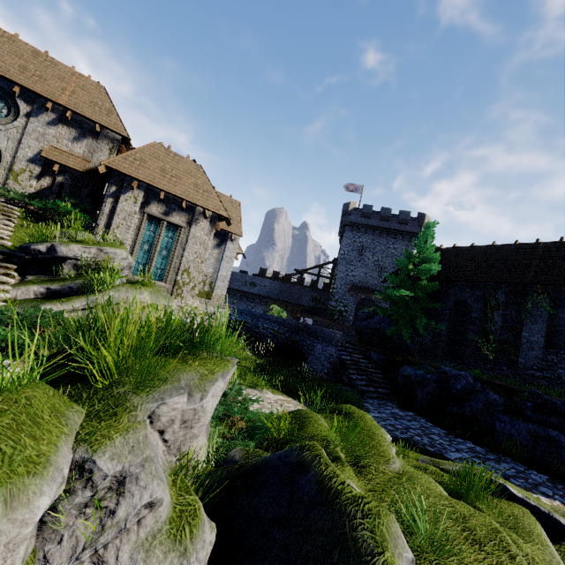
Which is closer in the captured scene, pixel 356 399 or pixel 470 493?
pixel 470 493

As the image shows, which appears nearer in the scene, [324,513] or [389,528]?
[389,528]

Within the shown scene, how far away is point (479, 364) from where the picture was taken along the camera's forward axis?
17516mm

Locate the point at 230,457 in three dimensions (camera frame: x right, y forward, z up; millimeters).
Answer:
(-732, 4004, -2484)

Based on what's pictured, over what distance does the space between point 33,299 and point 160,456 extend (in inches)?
326

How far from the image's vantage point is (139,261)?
15.5m

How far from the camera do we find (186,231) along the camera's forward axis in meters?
16.8

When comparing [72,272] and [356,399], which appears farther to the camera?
[356,399]

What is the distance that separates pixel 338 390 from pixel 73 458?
1139cm

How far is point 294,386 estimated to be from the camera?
36.0ft

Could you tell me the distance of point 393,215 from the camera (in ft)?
129

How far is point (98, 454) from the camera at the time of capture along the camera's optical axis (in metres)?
2.05

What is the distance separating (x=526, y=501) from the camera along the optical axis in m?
5.18

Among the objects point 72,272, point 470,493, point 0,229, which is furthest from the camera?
point 0,229

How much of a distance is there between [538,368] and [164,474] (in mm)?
19994

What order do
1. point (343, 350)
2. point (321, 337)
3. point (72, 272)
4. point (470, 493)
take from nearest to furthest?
point (470, 493) < point (72, 272) < point (343, 350) < point (321, 337)

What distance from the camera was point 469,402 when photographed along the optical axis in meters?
11.5

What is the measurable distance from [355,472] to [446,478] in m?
2.87

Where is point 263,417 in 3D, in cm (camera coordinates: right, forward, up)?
(-39, 584, -278)

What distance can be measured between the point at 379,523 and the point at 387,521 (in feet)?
0.34

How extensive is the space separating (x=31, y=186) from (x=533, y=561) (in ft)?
70.4

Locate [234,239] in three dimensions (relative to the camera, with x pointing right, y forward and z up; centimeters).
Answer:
(-369, 2164, 328)

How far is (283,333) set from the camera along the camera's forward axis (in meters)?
18.3
